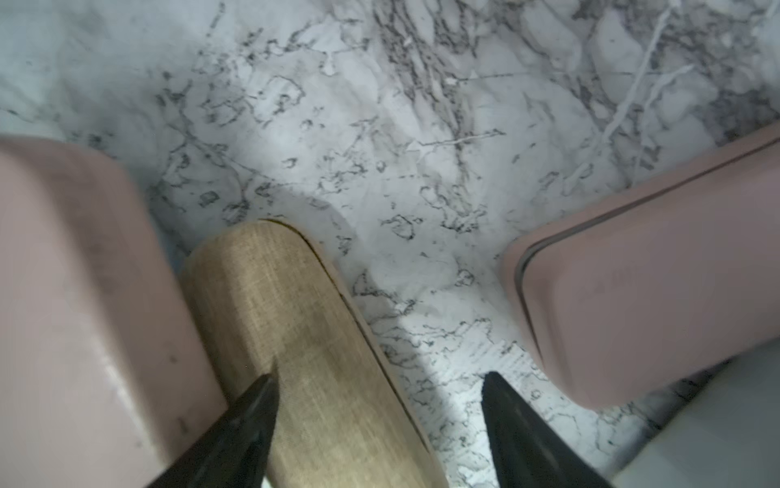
Prompt: How much higher or lower than the tool line is the tan case at x=294, y=321, as seen by the wrist camera? Measure in mm.
Response: Up 16 millimeters.

Prompt: If you want to line up with the tan case at x=294, y=321, is it a left or a right move?
Response: Left.

Prompt: Along the direction of approach, how far does the tan case at x=294, y=321 lie ahead of the tips? Measure in mm.
Response: 16 millimeters.

